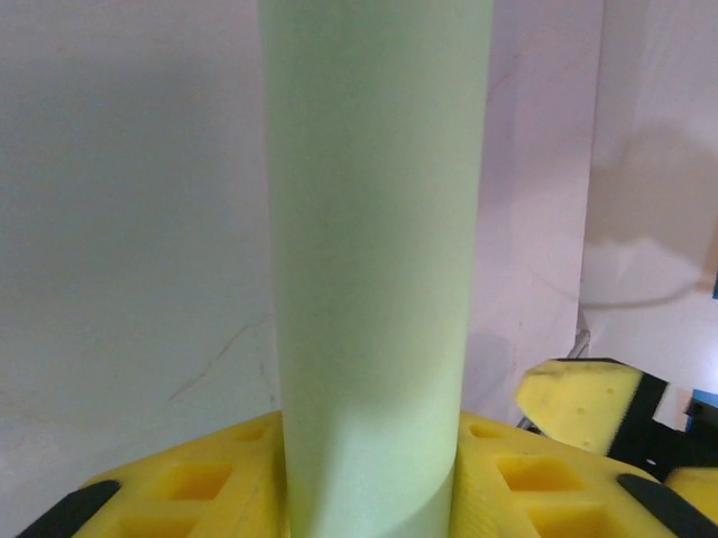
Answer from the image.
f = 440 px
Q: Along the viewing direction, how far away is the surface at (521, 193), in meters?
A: 0.340
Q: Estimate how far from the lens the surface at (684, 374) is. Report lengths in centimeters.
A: 55.6
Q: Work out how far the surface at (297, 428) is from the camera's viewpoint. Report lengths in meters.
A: 0.061
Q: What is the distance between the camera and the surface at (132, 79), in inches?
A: 4.7
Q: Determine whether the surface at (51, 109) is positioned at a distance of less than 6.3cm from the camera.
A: no
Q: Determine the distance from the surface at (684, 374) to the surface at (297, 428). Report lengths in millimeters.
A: 660
